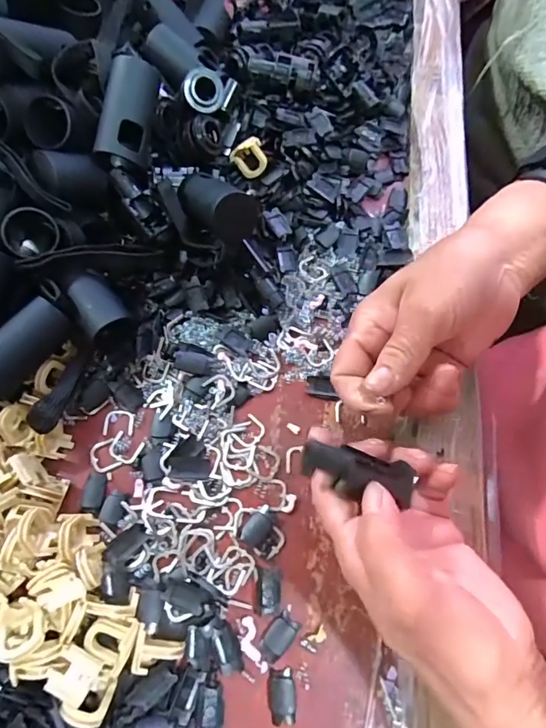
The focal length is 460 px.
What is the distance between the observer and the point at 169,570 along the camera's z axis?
26.2cm

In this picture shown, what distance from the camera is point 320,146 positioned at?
0.348 m

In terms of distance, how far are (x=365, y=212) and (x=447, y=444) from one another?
181 mm

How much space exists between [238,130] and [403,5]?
229 millimetres

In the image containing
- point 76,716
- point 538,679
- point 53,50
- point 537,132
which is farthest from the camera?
point 537,132

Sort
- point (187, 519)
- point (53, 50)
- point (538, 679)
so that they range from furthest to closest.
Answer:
point (53, 50) > point (187, 519) > point (538, 679)

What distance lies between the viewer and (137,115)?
28.3cm

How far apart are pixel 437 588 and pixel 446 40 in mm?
447

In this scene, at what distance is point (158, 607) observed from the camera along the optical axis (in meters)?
0.248

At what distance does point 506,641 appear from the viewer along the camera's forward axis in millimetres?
175

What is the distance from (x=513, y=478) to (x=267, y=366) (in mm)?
187

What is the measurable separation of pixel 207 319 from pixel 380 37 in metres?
0.316

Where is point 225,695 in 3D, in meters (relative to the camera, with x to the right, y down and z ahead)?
(-0.025, 0.171, 0.237)

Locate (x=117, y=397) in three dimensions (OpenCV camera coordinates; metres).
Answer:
(-0.100, 0.022, 0.297)

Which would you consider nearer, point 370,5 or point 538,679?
point 538,679

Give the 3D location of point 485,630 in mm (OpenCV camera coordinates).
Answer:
(79, 99, 171)

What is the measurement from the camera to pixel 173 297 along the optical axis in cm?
30.9

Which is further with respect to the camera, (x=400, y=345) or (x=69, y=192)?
(x=69, y=192)

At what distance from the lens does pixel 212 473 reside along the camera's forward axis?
28.1 cm

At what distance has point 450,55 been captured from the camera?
1.310 ft

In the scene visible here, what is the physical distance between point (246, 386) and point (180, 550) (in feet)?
0.345

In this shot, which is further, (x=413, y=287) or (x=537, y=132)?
(x=537, y=132)

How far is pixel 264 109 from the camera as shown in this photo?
342 millimetres
